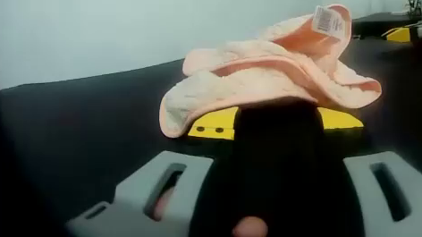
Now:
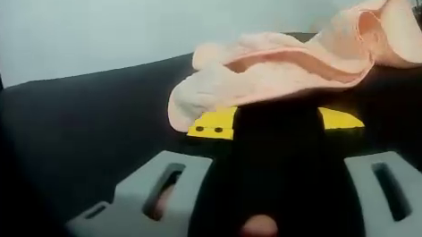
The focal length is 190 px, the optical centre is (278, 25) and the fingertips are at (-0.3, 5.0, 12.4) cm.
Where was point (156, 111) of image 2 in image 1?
[149, 115]
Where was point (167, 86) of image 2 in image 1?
[159, 91]
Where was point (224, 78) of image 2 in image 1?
[214, 85]
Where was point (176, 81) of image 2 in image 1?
[167, 87]
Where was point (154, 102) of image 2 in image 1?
[145, 108]
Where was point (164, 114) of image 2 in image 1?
[156, 118]
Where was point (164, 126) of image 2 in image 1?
[156, 130]
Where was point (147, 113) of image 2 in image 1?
[140, 116]
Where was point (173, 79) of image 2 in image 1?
[164, 84]
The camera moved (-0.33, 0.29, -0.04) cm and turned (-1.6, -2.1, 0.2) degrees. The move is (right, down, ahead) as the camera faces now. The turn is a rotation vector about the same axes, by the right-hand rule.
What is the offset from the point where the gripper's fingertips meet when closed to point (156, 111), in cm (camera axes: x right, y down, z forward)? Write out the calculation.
Match in image 1: (149, 115)
Lens distortion: too large to triangulate
Estimated depth ≈ 18.3 cm
Right of the camera ≈ -15.1 cm
Down from the camera ≈ 10.6 cm
Offset = (right, down, depth) − fingertips = (-15.1, 10.6, 18.3) − (-0.3, 5.0, 12.4) = (-14.8, 5.6, 5.9) cm
If I closed now, would that point be between the fingertips? no
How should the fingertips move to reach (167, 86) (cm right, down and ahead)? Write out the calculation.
Match in image 1: (159, 91)
Lens distortion: too large to triangulate
Estimated depth ≈ 26.7 cm
Right of the camera ≈ -18.5 cm
Down from the camera ≈ 10.1 cm
Offset = (right, down, depth) − fingertips = (-18.5, 10.1, 26.7) − (-0.3, 5.0, 12.4) = (-18.2, 5.1, 14.3) cm
If I closed now, would that point be between the fingertips? no
